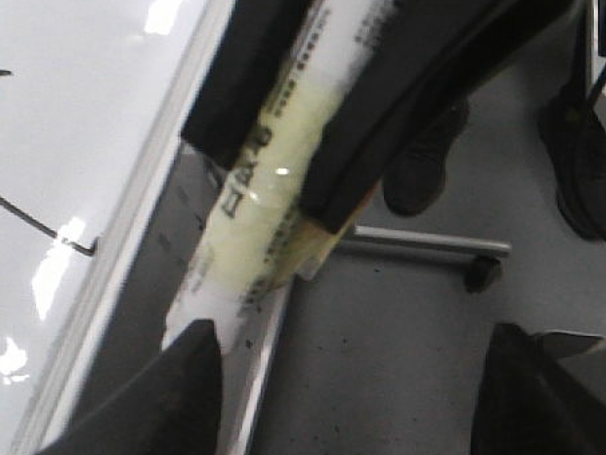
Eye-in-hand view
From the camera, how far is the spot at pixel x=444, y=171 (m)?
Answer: 1.257
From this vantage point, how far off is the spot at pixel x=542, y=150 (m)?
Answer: 1.255
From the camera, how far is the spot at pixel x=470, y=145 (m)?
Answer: 1.285
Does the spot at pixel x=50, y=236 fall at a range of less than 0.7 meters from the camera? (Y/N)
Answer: Y
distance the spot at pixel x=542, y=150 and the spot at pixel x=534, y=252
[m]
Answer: 0.219
